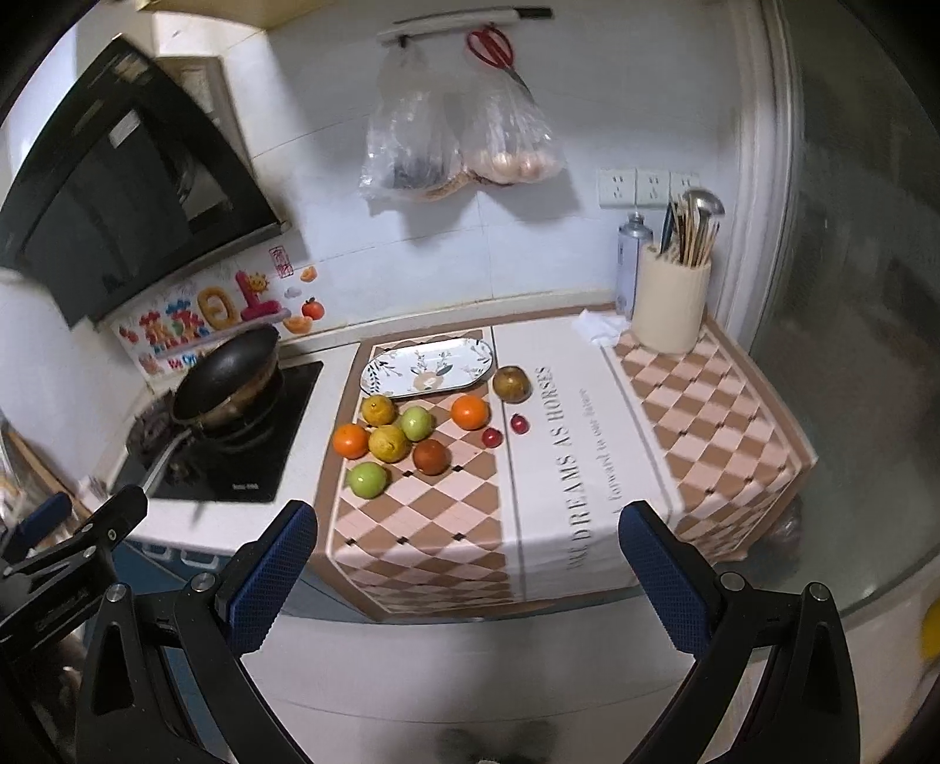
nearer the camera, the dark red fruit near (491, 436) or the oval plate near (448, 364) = dark red fruit
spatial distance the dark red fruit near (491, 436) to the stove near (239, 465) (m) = 0.51
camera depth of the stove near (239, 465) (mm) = 632
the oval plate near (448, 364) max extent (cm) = 28
